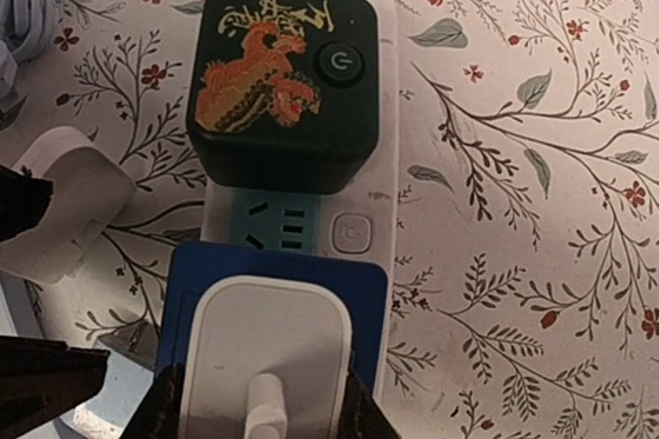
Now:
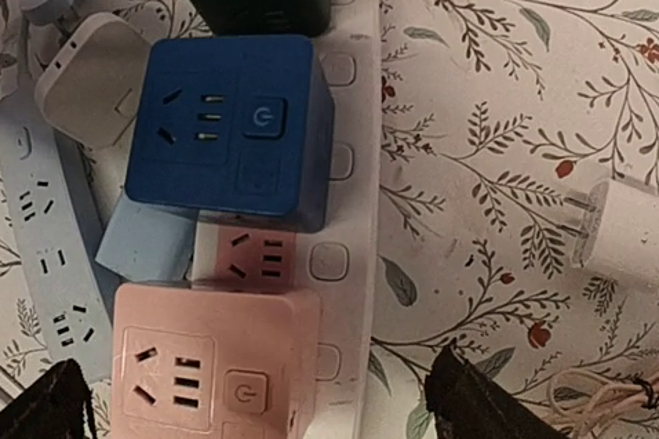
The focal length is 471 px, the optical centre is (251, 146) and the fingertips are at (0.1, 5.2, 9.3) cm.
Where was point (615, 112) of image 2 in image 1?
[598, 260]
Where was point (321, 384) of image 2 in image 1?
out of view
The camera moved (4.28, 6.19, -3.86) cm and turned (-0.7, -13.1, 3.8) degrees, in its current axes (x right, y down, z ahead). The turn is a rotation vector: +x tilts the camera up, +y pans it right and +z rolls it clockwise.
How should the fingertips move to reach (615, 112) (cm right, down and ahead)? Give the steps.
Same point in image 1: (598, 260)
Lens distortion: too large to triangulate
Estimated depth: about 19.1 cm
Right of the camera: about 18.6 cm
Down from the camera: about -1.7 cm
From the fingertips = (right, down, depth) - fingertips = (18.6, -1.7, 19.1) - (0.1, 5.2, 9.3) = (18.5, -6.9, 9.8) cm
Would the fingertips close on that exact spot? no
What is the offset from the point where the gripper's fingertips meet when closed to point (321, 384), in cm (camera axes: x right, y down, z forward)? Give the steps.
Same point in image 1: out of view, so can't triangulate
Estimated depth: about 17.3 cm
Right of the camera: about 2.8 cm
Down from the camera: about 9.6 cm
From the fingertips = (right, down, depth) - fingertips = (2.8, 9.6, 17.3) - (0.1, 5.2, 9.3) = (2.7, 4.4, 8.0) cm
Would the fingertips close on that exact spot? no
